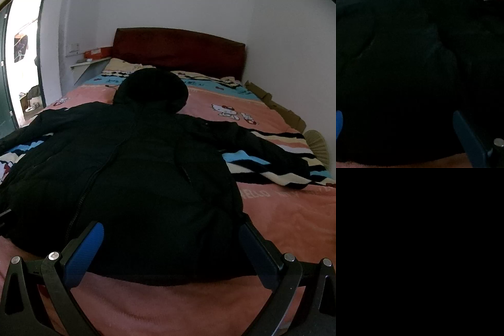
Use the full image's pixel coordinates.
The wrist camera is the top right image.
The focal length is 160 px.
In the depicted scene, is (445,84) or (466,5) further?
(466,5)

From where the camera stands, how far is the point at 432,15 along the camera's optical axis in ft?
1.31

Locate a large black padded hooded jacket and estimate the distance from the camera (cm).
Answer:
[399,58], 24.4 cm

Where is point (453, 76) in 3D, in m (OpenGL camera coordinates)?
(0.048, 0.010, -0.226)

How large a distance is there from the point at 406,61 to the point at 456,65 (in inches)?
3.04

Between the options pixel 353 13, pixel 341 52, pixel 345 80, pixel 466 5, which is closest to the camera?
pixel 345 80

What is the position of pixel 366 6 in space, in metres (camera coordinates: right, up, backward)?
(-0.148, 0.221, -0.395)

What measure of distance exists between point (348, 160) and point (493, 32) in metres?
0.40

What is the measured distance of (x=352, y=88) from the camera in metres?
0.20

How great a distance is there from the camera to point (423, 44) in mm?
275

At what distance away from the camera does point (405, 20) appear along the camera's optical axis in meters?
0.35

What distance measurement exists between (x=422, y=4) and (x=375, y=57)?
0.981ft

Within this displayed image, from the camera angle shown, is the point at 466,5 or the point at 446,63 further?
the point at 466,5

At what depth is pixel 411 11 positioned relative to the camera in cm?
39.2

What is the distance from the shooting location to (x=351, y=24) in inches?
12.96

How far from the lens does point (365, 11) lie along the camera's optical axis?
38.1 cm

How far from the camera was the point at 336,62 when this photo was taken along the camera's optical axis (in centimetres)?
23.8

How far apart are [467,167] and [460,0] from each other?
19.87 inches
